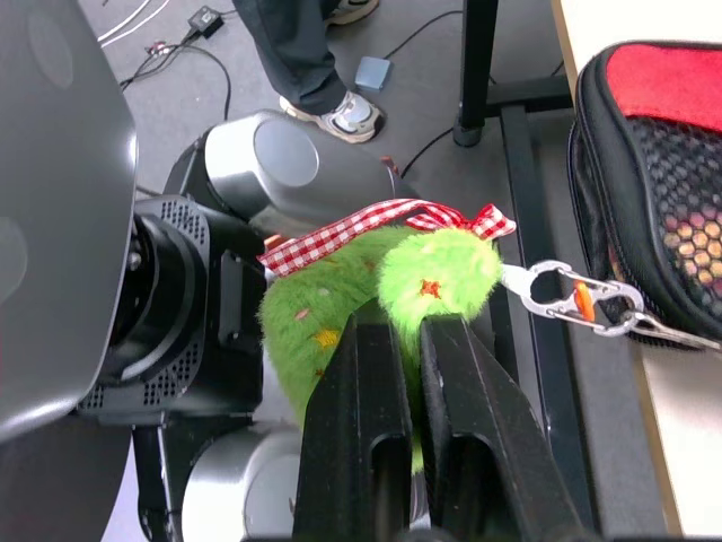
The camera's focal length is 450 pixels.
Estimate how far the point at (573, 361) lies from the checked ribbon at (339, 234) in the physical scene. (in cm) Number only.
82.4
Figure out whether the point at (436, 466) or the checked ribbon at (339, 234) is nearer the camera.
point at (436, 466)
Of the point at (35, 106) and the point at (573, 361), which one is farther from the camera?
point at (573, 361)
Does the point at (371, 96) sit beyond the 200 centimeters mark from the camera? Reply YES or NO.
NO
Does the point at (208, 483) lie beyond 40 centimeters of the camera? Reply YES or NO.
NO
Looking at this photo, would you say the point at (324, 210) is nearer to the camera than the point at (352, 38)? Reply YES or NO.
YES
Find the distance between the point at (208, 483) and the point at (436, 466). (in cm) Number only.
24.1
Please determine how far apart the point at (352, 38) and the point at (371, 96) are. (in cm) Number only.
18.5
